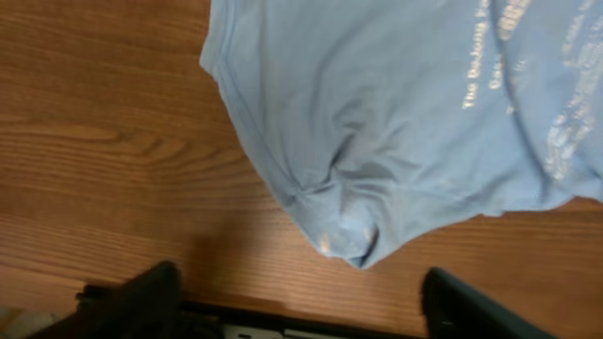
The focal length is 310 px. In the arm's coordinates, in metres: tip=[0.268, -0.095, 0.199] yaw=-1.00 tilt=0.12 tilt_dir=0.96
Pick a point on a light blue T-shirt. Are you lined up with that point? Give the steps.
Light blue T-shirt: pixel (413, 104)
Going straight down, the gripper lands at: (312, 132)
Gap right in the picture: about 0.092 m
Gap up in the picture: about 0.028 m
Picture right, in the arm's axes = (cos(yaw), sin(yaw)) = (cos(-1.00), sin(-1.00)) = (0.540, -0.841)
Picture up, in the arm's axes = (-sin(yaw), cos(yaw)) = (0.841, 0.540)
Move = gap right * picture right + gap up * picture up = 0.092 * (0.540, -0.841) + 0.028 * (0.841, 0.540) = (0.073, -0.062) m
Goal = tip + move = (0.268, -0.095) + (0.073, -0.062) = (0.341, -0.157) m
Length of the move = sqrt(0.073^2 + (-0.062)^2) = 0.096 m
Lined up (within 0.02 m)? 0.096 >= 0.02, so no
